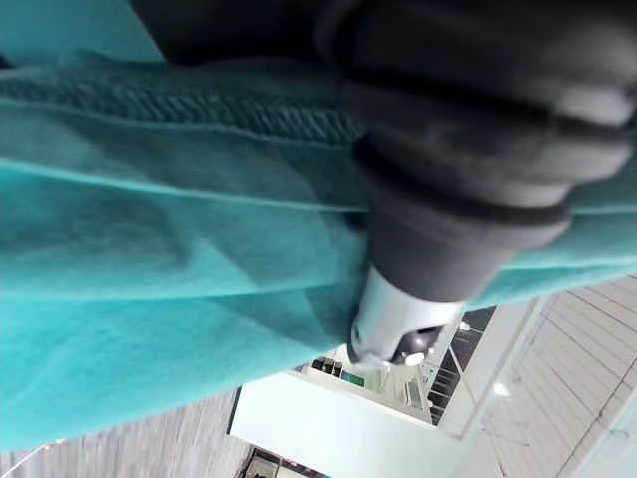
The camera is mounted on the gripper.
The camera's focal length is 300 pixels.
In this picture, how far from the camera is the point at <62, 251>? Roughly is fine. Reply in plain English. -> Somewhere near 103 millimeters.
How far back from the lens is the point at <466, 161>? Roughly is fine. Reply in plain English. -> Its depth is about 61 millimeters.
depth check: the point at <468, 184> vs the point at <10, 327>, which is farther
Reply in plain English. -> the point at <10, 327>
How far would I have to move to get from the point at <62, 251> to the point at <10, 327> in a straight line? Roughly is fine. Reply in plain English. -> Approximately 28 millimeters.
Find the depth of the point at <416, 289>. Roughly is fine. Reply in plain English. -> The depth is 90 millimeters.
